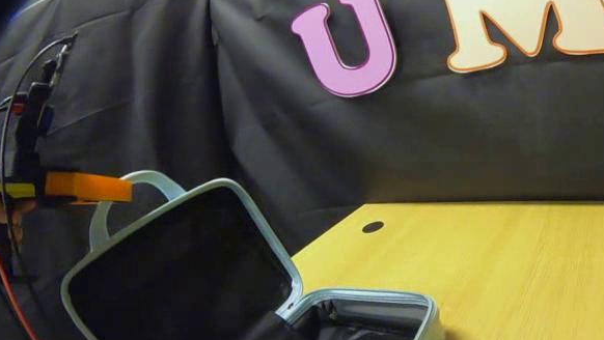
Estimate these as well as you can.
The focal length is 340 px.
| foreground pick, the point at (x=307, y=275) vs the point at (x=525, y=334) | The point at (x=525, y=334) |
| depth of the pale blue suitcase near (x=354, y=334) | 43.2cm |
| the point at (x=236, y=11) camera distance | 99.1cm |
